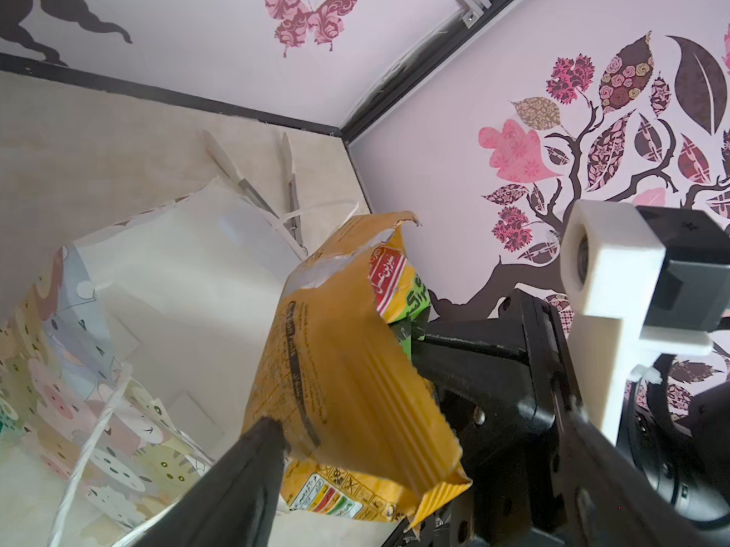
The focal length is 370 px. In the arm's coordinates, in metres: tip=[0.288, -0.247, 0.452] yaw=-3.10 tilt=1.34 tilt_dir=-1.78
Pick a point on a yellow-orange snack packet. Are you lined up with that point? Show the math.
Yellow-orange snack packet: at (343, 390)
Spot straight below the gripper: (414, 441)
Gap right in the picture ≈ -0.016 m
Gap up in the picture ≈ 0.010 m
Picture right, in the arm's axes = (cos(yaw), sin(yaw)) = (cos(-3.10), sin(-3.10)) = (-0.999, -0.042)
Picture up, in the arm's axes = (-sin(yaw), cos(yaw)) = (0.042, -0.999)
Move = gap right × picture right + gap up × picture up = -0.016 × (-0.999, -0.042) + 0.010 × (0.042, -0.999) = (0.016, -0.009) m
New position = tip + move = (0.288, -0.247) + (0.016, -0.009) = (0.304, -0.256) m
Distance to move = √(0.016² + (-0.009)²) = 0.018 m
Lined up (within 0.02 m)? 0.018 < 0.02, so yes
